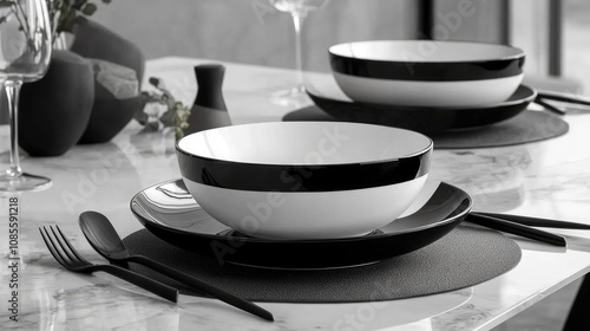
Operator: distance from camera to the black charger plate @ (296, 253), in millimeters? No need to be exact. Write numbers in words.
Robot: one thousand one hundred thirty-six millimetres
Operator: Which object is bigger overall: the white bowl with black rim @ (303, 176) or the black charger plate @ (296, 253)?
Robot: the black charger plate
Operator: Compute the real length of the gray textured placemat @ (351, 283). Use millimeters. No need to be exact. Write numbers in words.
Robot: two hundred eighty-eight millimetres
